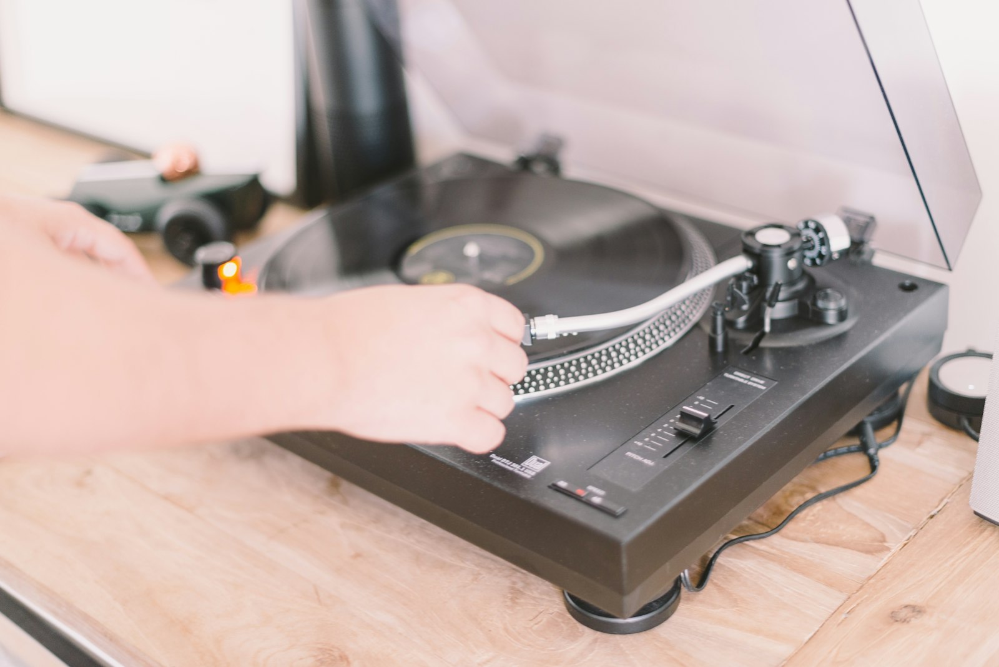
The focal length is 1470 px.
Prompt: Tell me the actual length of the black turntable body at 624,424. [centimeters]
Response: 37.6

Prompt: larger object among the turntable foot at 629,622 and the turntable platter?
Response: turntable platter

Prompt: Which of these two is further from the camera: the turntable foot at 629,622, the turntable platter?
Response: turntable platter

